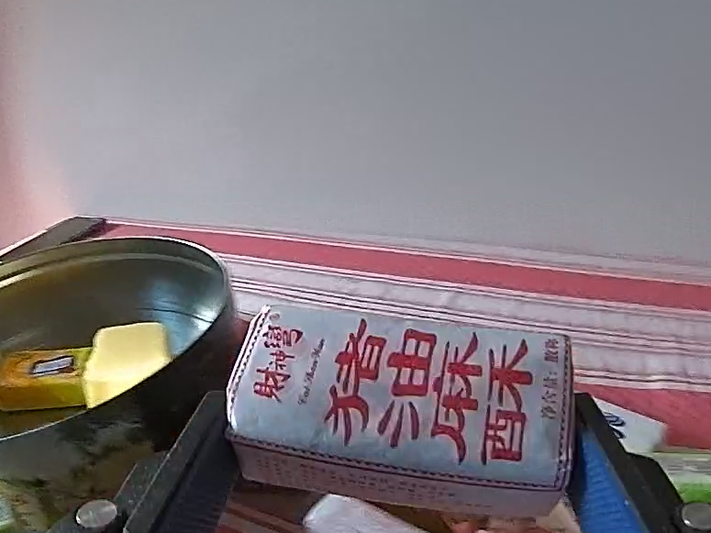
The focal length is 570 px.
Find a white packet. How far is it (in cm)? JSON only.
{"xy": [400, 412], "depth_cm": 9.9}
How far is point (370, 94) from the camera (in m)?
0.530
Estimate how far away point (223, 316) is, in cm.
29.0
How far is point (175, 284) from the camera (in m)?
0.398
